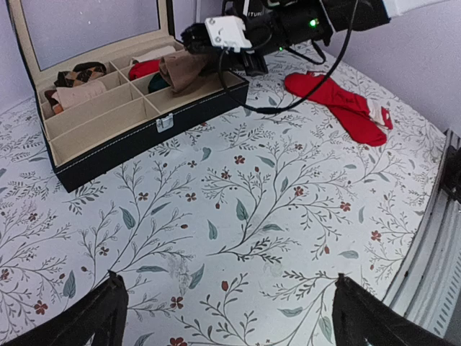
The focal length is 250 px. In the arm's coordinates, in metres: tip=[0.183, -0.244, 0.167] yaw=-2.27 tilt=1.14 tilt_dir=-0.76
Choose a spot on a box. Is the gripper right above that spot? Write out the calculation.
Box: at (101, 132)
Going straight down, the gripper lands at: (210, 320)
Offset right in the image ≈ -0.180 m
Offset up in the image ≈ 0.243 m
Image right, in the arm's axes = (cos(yaw), sin(yaw)) = (cos(-2.27), sin(-2.27)) = (-0.644, -0.765)
Image up, in the arm's axes = (-sin(yaw), cos(yaw)) = (0.765, -0.644)
Move = offset right × image right + offset up × image up = -0.180 × (-0.644, -0.765) + 0.243 × (0.765, -0.644) = (0.302, -0.019) m
Target = tip + move = (0.183, -0.244) + (0.302, -0.019) = (0.485, -0.263) m
Length of the move = √(0.302² + (-0.019)²) = 0.303 m
Lined up (within 0.02 m)? 0.303 ≥ 0.02, so no
